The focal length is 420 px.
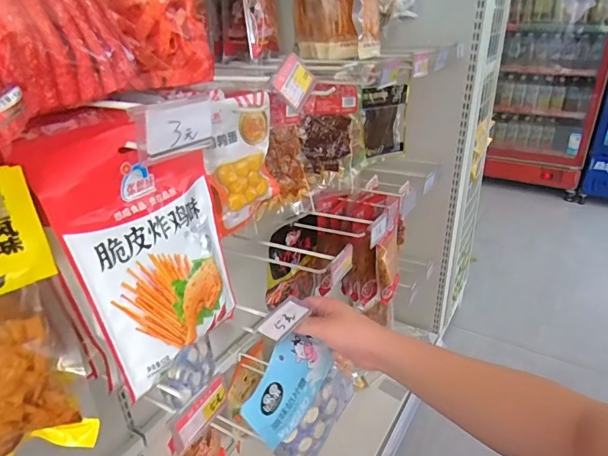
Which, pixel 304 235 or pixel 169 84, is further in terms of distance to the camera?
pixel 304 235

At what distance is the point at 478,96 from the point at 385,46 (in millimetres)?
539

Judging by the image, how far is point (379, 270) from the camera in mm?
1012

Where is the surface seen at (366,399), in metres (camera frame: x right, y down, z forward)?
(0.177, 0.482, 1.176)

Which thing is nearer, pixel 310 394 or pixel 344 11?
pixel 310 394

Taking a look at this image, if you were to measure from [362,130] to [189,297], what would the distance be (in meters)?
0.724

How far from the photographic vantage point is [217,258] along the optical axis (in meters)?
0.506

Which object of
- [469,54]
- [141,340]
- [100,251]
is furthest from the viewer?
[469,54]

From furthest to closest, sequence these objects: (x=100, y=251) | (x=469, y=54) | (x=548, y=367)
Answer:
(x=548, y=367) → (x=469, y=54) → (x=100, y=251)

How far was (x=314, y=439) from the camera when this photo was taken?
0.599 meters

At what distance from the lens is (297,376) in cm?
54.5

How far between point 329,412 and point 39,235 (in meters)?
0.443

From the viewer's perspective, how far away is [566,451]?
418 mm

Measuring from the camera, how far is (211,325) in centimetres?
50.0

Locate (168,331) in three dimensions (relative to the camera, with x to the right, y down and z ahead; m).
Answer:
(-0.136, 0.105, 0.443)

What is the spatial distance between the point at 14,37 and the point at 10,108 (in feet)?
0.153

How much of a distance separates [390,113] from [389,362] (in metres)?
0.728

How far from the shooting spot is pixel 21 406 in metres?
0.348

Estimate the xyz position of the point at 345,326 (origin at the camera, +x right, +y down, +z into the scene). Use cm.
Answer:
(5.3, 12.4, 52.9)

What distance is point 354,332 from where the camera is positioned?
20.74 inches

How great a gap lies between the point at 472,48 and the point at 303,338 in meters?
0.950

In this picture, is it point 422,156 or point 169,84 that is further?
point 422,156

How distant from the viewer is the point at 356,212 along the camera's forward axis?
1023mm
